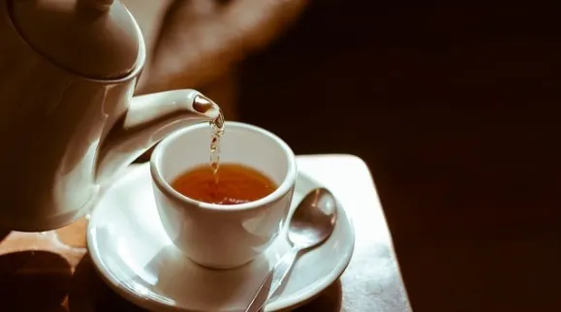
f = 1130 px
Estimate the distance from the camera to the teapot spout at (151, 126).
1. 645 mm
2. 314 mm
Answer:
1
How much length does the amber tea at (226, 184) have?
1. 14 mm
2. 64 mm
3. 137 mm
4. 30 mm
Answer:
2
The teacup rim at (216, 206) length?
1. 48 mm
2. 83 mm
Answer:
2
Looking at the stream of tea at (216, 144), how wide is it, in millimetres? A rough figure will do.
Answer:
5 mm
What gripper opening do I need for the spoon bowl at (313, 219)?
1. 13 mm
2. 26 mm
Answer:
2
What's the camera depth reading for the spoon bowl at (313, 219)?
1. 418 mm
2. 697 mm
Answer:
2
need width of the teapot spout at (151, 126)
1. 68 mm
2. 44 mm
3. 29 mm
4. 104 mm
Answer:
3
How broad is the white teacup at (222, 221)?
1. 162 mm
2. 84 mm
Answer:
2
